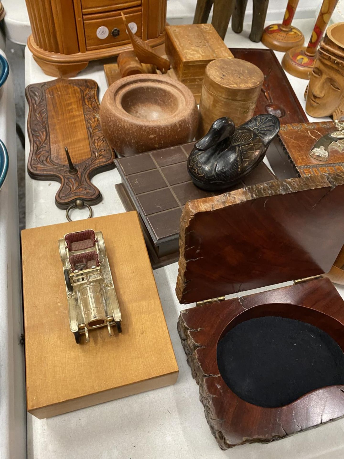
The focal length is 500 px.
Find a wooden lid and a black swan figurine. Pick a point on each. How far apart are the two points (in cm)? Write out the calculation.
Wooden lid: at (233, 79), depth ~ 67.5 cm
Black swan figurine: at (230, 151), depth ~ 61.5 cm
Offset in the image plane ~ 10.7 cm
Depth offset = 67.5 - 61.5 = 6.0 cm
Total distance = sqrt(offset in the image plane**2 + depth offset**2) = sqrt(10.7**2 + 6.0**2) = 12.3 cm
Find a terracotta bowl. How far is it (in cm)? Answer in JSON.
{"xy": [147, 114], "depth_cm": 73.2}
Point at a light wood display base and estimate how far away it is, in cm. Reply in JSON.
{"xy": [104, 353], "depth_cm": 52.5}
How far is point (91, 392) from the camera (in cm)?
50.5
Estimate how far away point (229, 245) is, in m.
0.47
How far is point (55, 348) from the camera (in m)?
0.53
